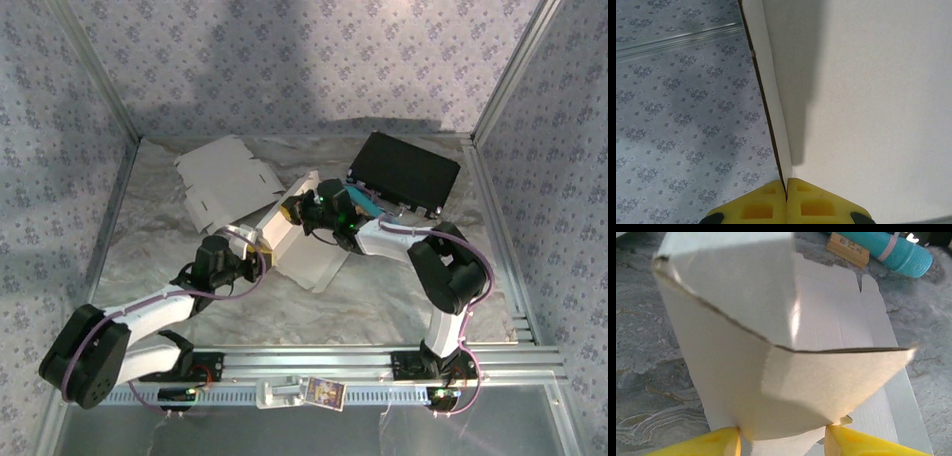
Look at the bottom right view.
distance left right from fingers to the box @ [762, 341]?
Just about 0.4 centimeters left.

Up or down in the image to point at the box @ [762, 341]?
That's a move up.

How far is the box @ [762, 341] from where the picture was taken?
It's roughly 5.4 centimeters from the lens.

